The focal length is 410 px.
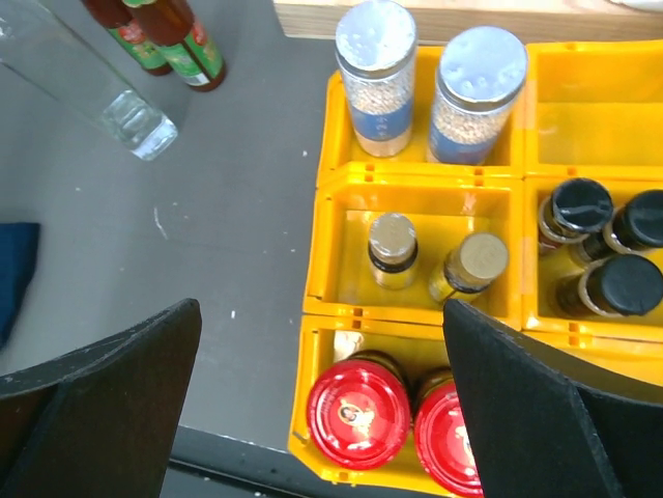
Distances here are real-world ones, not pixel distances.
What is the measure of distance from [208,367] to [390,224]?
0.866 ft

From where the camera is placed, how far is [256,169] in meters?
0.446

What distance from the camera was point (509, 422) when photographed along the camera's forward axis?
96 millimetres

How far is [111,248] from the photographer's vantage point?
456mm

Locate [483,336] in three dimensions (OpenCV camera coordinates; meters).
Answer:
(0.042, 0.023, 0.112)

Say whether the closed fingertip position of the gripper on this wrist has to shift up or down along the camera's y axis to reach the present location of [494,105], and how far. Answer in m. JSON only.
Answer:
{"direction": "up", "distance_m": 0.117}

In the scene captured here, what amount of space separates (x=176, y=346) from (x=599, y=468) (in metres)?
0.109

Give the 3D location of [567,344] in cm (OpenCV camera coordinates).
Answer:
(17.2, 6.7, 29.3)

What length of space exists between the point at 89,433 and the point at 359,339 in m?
0.322

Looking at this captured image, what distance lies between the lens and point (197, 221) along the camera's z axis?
44.5cm

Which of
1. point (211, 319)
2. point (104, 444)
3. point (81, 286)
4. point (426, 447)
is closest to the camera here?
point (104, 444)

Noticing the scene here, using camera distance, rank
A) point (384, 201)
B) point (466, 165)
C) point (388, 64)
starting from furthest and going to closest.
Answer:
point (384, 201) > point (466, 165) > point (388, 64)

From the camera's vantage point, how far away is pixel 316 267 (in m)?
0.372

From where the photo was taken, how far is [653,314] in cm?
35.2

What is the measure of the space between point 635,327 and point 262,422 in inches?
12.72

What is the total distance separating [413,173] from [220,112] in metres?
0.256

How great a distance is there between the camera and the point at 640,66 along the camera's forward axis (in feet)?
1.139

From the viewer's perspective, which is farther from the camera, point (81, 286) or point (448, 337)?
point (81, 286)

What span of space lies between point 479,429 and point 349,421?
14.9 centimetres

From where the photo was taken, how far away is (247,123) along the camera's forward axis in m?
0.458

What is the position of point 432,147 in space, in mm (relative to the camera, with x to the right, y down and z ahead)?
(91, -94, 364)

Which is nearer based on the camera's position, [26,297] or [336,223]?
[336,223]

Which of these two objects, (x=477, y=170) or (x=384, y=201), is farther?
(x=384, y=201)

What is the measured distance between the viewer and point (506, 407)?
97 mm

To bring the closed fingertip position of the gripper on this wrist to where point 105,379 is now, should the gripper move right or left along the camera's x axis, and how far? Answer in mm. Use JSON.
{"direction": "left", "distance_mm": 44}

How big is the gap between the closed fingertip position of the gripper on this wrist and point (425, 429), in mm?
140

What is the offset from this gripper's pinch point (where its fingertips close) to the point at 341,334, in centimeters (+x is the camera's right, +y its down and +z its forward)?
(1.3, 5.9, 24.1)
